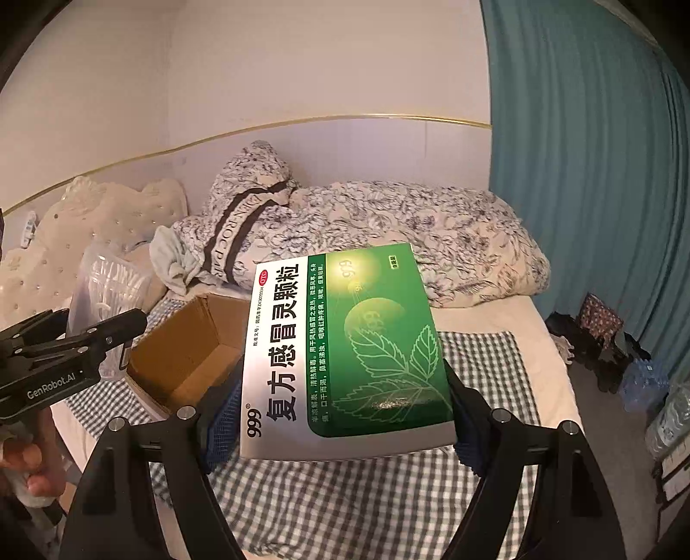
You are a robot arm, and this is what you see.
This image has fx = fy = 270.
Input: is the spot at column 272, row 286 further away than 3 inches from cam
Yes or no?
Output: Yes
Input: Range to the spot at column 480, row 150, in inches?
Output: About 41.0 inches
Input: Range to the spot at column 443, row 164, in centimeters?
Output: About 113.4 centimeters
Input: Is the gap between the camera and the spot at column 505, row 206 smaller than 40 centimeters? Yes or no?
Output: No
